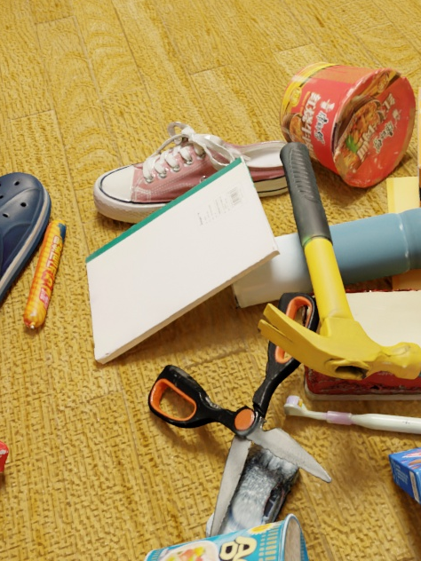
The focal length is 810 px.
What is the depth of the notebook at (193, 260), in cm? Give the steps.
Opposite edges: (90, 315), (261, 204)
Real span across the line of sight ≈ 20.5 cm
Apparent span = √((261 - 90)² + (315 - 204)²) = 204 px
Depth = focal length × real span / apparent span = 810 × 20.5 / 204 = 81.4 cm
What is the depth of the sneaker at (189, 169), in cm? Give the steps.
Opposite edges: (94, 183), (285, 145)
Real span across the line of sight ≈ 22.2 cm
Apparent span = √((285 - 94)² + (183 - 145)²) = 195 px
Depth = focal length × real span / apparent span = 810 × 22.2 / 195 = 92.2 cm
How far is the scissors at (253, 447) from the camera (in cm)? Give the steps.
Opposite edges: (173, 365), (247, 529)
Real span across the line of sight ≈ 15.3 cm
Apparent span = √((247 - 173)² + (529 - 365)²) = 180 px
Depth = focal length × real span / apparent span = 810 × 15.3 / 180 = 68.8 cm
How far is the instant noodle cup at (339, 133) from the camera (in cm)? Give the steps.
Opposite edges: (280, 123), (414, 123)
Real span across the line of sight ≈ 15.6 cm
Apparent span = 414 - 280 = 134 px
Depth = focal length × real span / apparent span = 810 × 15.6 / 134 = 94.3 cm
